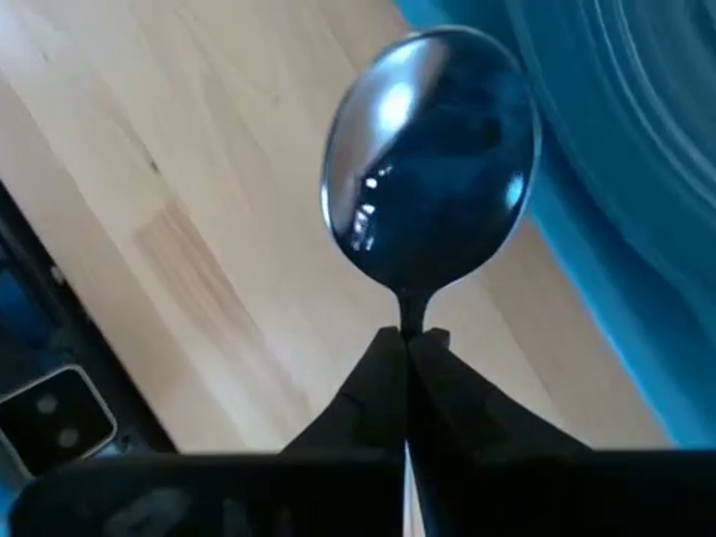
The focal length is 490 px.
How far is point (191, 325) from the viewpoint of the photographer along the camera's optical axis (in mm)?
220

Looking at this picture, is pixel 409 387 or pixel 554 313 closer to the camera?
pixel 409 387

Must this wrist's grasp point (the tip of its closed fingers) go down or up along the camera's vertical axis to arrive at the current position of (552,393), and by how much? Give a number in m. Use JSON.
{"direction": "down", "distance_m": 0.024}

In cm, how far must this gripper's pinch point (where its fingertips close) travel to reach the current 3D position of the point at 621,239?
6.8

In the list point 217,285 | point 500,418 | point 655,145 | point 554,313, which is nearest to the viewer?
point 500,418

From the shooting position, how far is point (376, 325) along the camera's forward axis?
182 millimetres

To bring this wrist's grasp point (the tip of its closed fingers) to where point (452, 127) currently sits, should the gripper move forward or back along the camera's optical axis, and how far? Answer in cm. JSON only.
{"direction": "back", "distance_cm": 2.0}

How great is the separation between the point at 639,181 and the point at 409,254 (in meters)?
0.07

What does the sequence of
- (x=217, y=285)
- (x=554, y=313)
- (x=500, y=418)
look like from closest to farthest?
1. (x=500, y=418)
2. (x=554, y=313)
3. (x=217, y=285)

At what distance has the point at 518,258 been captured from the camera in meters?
0.15

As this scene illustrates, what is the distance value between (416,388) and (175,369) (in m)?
0.18

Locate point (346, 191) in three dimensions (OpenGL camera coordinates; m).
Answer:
(-0.002, 0.015, -0.095)

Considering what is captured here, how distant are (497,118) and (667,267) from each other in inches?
2.96

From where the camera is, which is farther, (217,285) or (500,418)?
(217,285)

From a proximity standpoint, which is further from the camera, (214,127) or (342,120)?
(214,127)

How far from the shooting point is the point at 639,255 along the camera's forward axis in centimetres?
12.9

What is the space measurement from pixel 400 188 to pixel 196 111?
4.92 inches

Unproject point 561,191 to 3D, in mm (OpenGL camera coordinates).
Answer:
(55, 21, -129)

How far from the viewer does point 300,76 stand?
0.541 feet

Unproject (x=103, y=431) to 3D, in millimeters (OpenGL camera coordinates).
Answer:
(-123, -79, -233)

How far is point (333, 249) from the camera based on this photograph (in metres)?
0.18

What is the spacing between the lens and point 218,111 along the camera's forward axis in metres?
0.18

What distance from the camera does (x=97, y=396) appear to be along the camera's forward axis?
0.24 meters

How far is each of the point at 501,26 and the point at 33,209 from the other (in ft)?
0.76

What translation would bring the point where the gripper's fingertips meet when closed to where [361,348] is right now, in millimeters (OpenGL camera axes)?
(-10, -12, -78)

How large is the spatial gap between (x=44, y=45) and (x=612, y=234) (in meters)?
0.23

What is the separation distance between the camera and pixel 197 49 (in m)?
0.18
